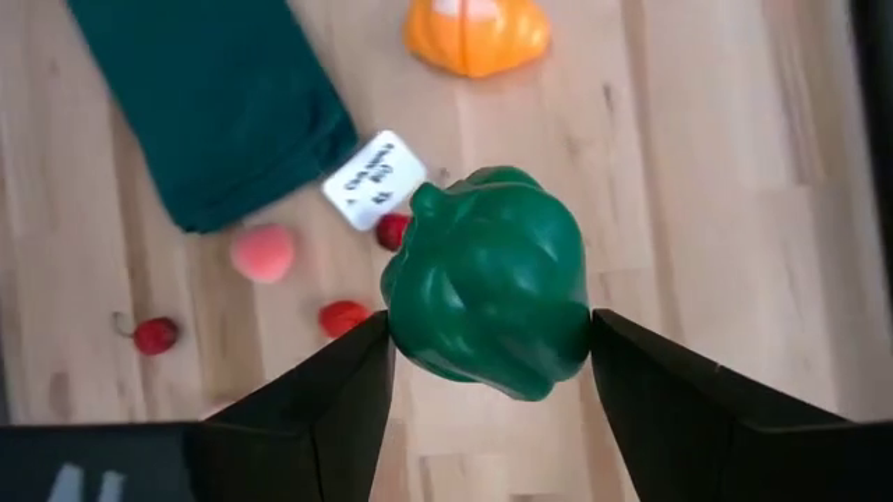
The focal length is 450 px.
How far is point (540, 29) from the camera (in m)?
0.217
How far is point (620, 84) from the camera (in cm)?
22.6
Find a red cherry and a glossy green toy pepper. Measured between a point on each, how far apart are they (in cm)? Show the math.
Red cherry: at (342, 314), depth ≈ 23.6 cm
Glossy green toy pepper: at (484, 272), depth ≈ 8.8 cm
Difference across the image ≈ 7.1 cm
Depth difference = 23.6 − 8.8 = 14.8 cm
Distance = √(difference across the image² + depth difference²) = √(7.1² + 14.8²) = 16.4 cm
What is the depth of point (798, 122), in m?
0.210
